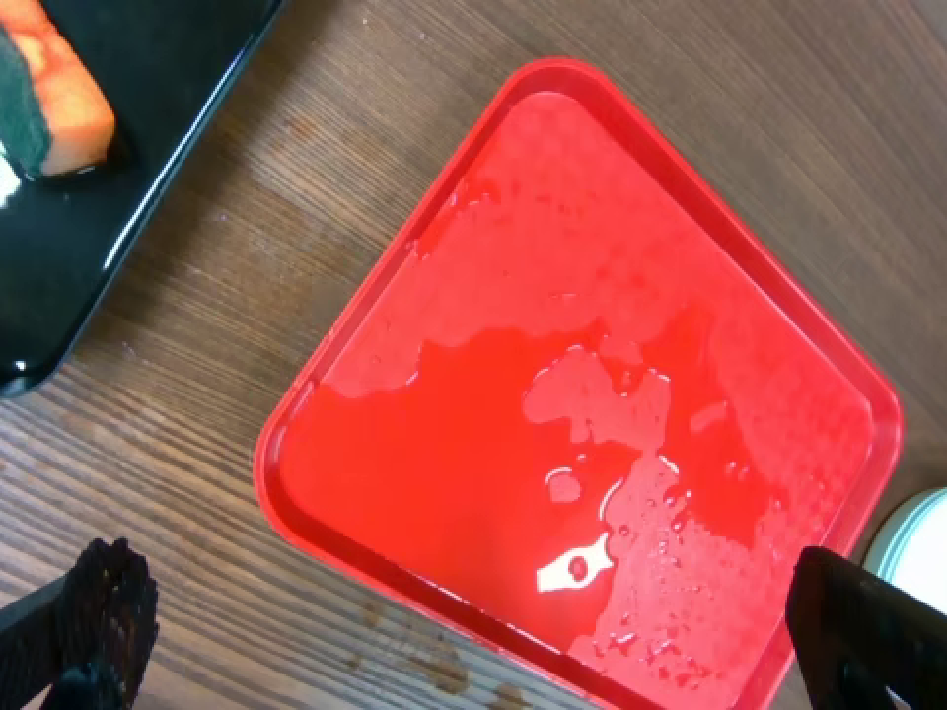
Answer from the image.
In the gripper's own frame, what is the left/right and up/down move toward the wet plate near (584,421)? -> Right by 2.7in and down by 5.2in.
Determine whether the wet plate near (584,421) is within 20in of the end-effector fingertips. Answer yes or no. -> Yes.
